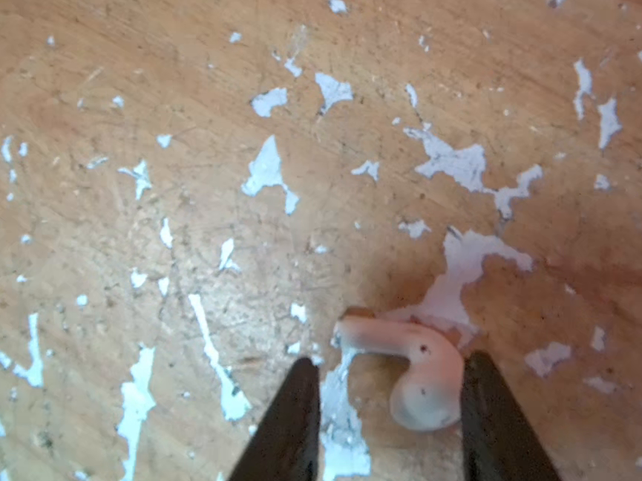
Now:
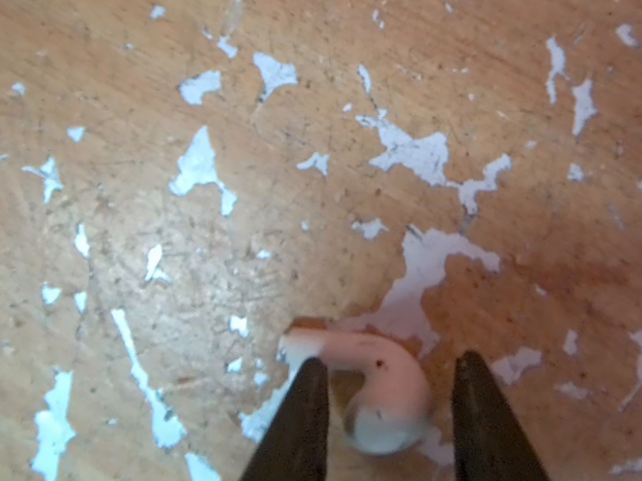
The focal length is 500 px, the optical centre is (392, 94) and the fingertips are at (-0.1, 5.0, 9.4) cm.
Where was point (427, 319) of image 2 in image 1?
[466, 312]
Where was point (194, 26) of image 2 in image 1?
[265, 49]
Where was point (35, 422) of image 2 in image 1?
[122, 392]
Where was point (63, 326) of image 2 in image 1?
[148, 307]
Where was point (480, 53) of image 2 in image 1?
[514, 74]
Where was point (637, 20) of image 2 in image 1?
out of view
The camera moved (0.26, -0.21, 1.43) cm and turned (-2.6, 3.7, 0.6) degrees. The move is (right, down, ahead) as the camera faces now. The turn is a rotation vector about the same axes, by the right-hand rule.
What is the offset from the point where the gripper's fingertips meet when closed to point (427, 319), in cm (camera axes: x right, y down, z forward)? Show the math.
Same point in image 1: (466, 312)
Lens distortion: small
Without the rotation = (466, 312) rotated by (2.6, -3.7, -0.6) degrees = (434, 283)
Parallax in y = 283 − 319 = -36 px
Pixels from centre = 283 − 94 = 189 px
Depth = (focal length × move down − pixels from centre × move ahead) ÷ parallax = (500 × (-0.21) − 189 × 1.43) ÷ (-36) = (-105 − 270.27) ÷ (-36) = -375.27 ÷ (-36) = 10.4 cm
Right of the camera ≈ 0.7 cm
Down from the camera ≈ 4.4 cm
Offset = (right, down, depth) − fingertips = (0.7, 4.4, 10.4) − (-0.1, 5.0, 9.4) = (0.8, -0.6, 1.0) cm
Between the fingers? maybe
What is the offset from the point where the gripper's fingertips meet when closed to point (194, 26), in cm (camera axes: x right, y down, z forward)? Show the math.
Same point in image 1: (265, 49)
Lens distortion: small
Without the rotation = (265, 49) rotated by (2.6, -3.7, -0.6) degrees = (229, 26)
Parallax in x = 229 − 194 = 35 px
Pixels from centre = 229 − 392 = -163 px
Depth = (focal length × move right − pixels from centre × move ahead) ÷ parallax = (500 × 0.26 − (-163) × 1.43) ÷ 35 = (130 − (-233.09)) ÷ 35 = 363.09 ÷ 35 = 10.4 cm
Right of the camera = (x − centre x) × depth ÷ focal length = (194 − 392) × 10.4 ÷ 500 = -4.1 cm
Down from the camera = (y − centre y) × depth ÷ focal length = (26 − 94) × 10.4 ÷ 500 = -1.4 cm
Offset = (right, down, depth) − fingertips = (-4.1, -1.4, 10.4) − (-0.1, 5.0, 9.4) = (-4.0, -6.4, 1.0) cm
Between the fingers? no
